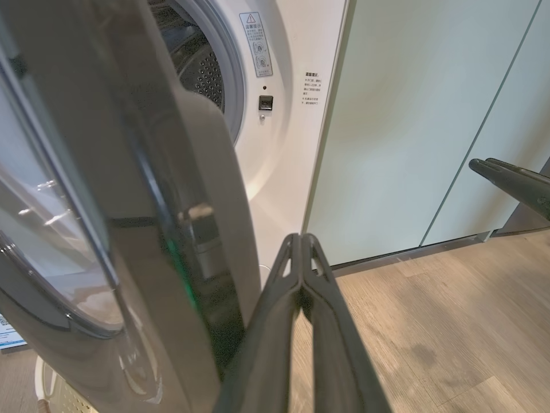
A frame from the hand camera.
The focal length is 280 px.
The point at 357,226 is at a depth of 58.8cm.
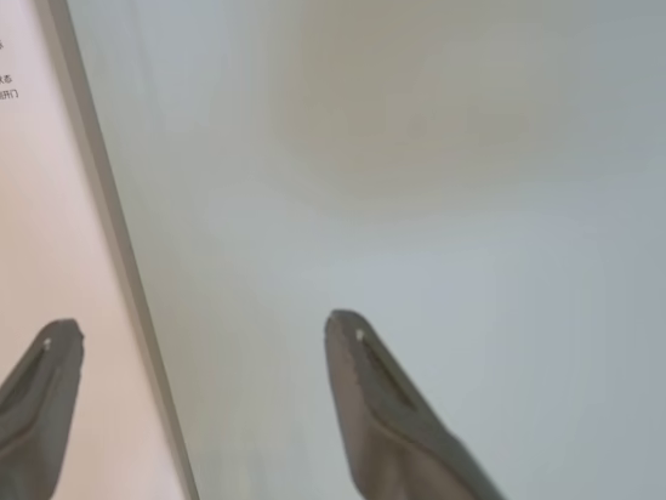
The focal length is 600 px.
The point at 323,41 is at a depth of 22.1cm.
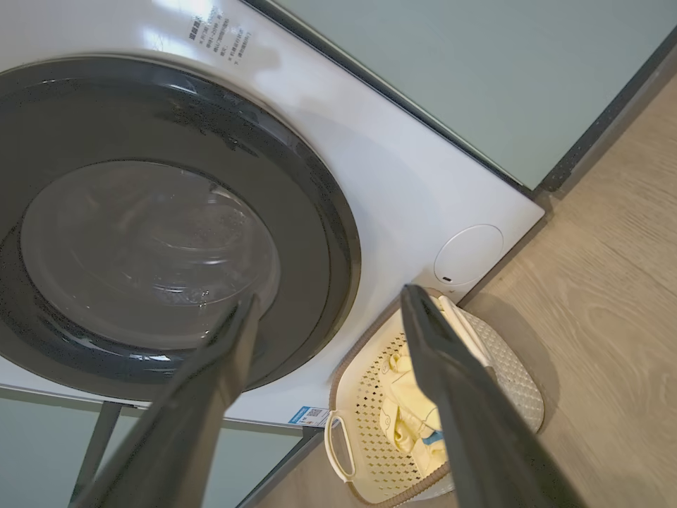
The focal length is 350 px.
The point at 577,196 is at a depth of 49.9cm.
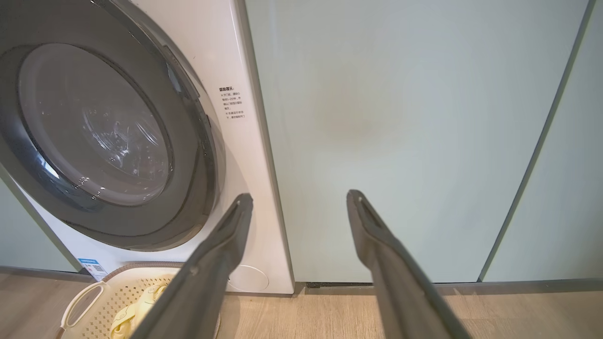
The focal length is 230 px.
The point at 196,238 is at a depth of 48.4cm.
